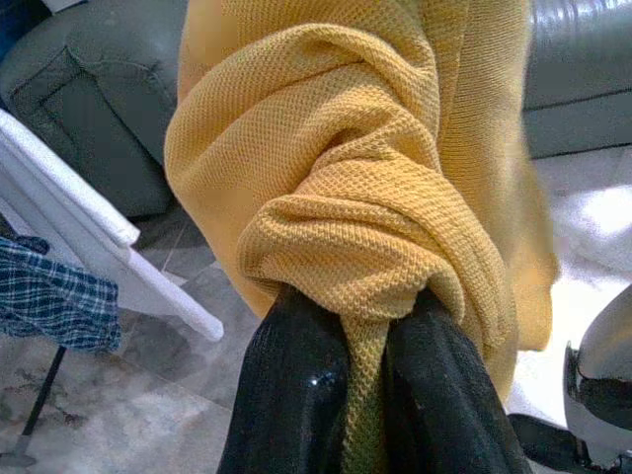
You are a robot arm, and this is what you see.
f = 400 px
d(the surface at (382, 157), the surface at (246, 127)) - 34 mm
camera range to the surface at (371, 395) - 64 mm
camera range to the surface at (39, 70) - 861 mm
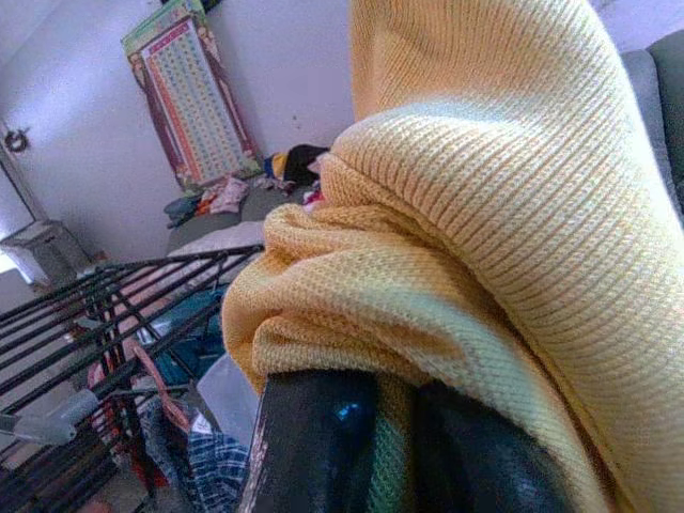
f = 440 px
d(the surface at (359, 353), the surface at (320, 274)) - 13 mm
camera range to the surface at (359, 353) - 62 mm
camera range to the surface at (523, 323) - 61 mm
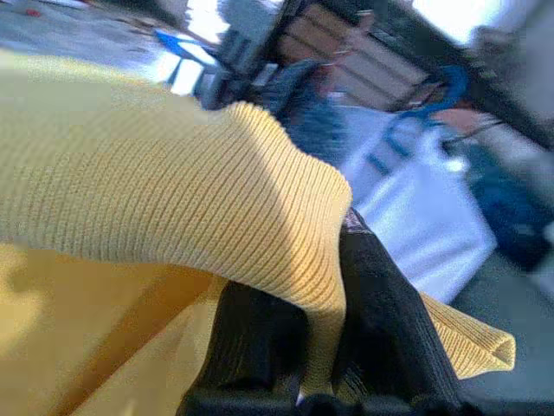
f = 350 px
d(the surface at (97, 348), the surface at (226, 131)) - 78 mm
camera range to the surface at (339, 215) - 67 mm
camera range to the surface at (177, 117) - 63 mm
